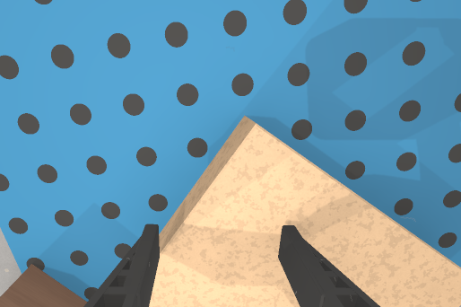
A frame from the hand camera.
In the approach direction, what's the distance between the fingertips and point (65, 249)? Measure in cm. Approx. 3.0 cm
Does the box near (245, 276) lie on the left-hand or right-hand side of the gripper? Right
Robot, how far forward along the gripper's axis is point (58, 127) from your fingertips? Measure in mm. Approx. 31 mm
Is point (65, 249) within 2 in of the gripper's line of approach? No
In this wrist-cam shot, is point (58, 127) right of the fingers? No
